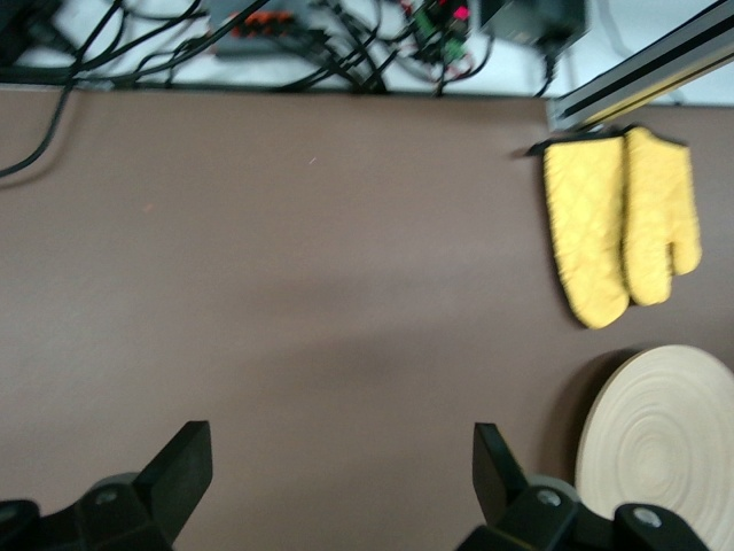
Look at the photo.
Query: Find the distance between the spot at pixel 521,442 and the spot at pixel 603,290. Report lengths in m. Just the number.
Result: 0.206
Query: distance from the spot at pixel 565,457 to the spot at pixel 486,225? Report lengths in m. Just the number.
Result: 0.287
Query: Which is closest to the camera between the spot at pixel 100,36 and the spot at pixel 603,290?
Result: spot at pixel 100,36
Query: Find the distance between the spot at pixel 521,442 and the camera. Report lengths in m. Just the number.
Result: 0.496
